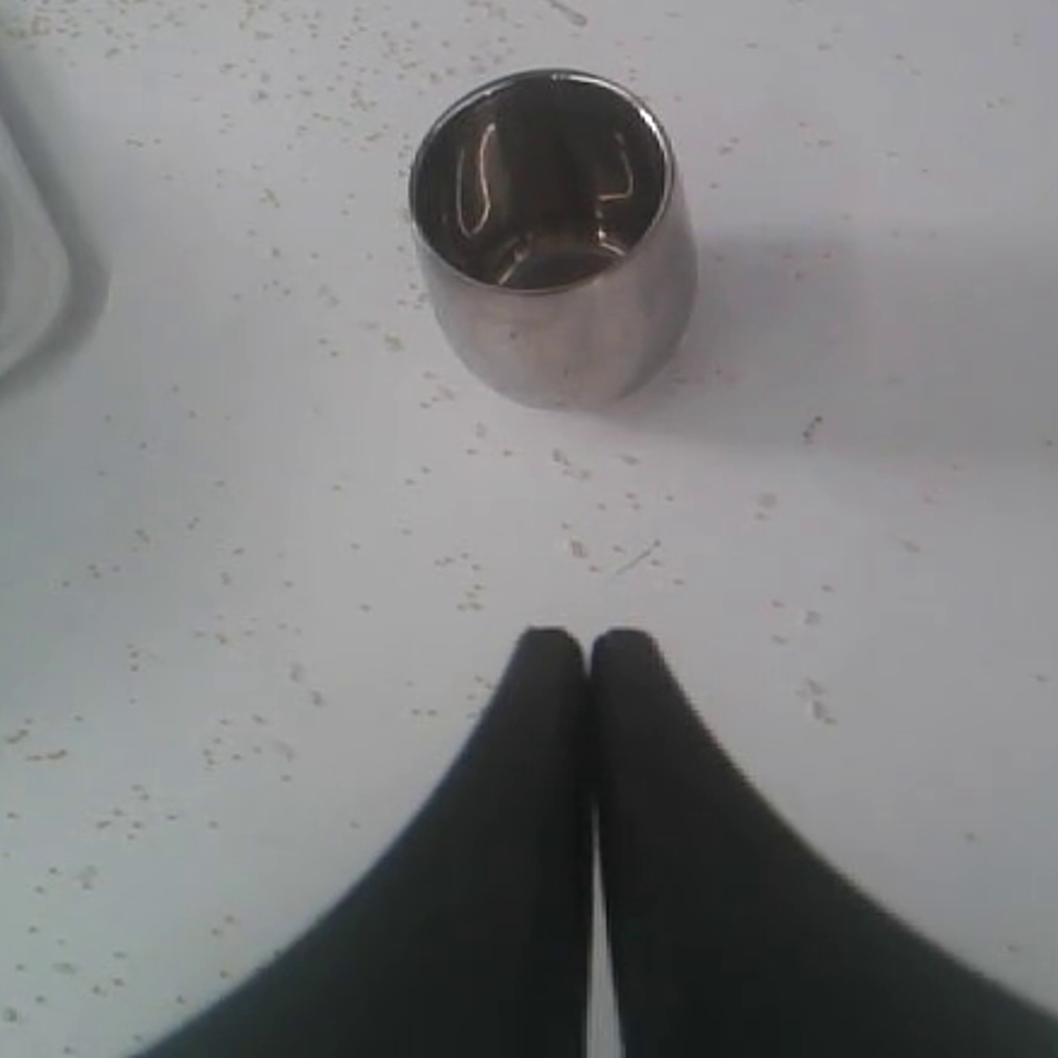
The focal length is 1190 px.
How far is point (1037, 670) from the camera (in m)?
0.31
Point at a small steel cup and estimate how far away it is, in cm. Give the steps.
Position in the image: (549, 206)
Edge pixels: (516, 77), (592, 406)
Size in the image = √((592 - 516)² + (406 - 77)²) = 338 px
Real size ≈ 9.4 cm
Depth = focal length × real size / size in the image = 1190 × 9.4 / 338 = 33.1 cm
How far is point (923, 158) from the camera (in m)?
0.39
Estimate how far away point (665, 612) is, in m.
0.33
